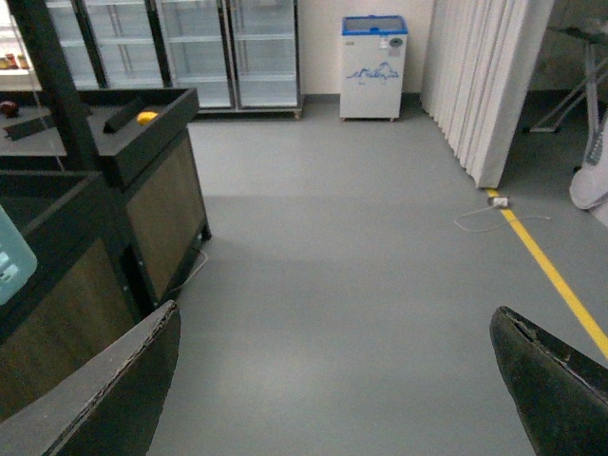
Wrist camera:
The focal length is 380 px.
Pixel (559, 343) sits 0.08 m from the camera.
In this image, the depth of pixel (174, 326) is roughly 0.09 m.
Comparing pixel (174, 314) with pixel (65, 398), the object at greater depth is pixel (174, 314).
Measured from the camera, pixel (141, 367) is 0.08 m away.
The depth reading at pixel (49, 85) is 0.83 m.
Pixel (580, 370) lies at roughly 0.07 m from the camera.
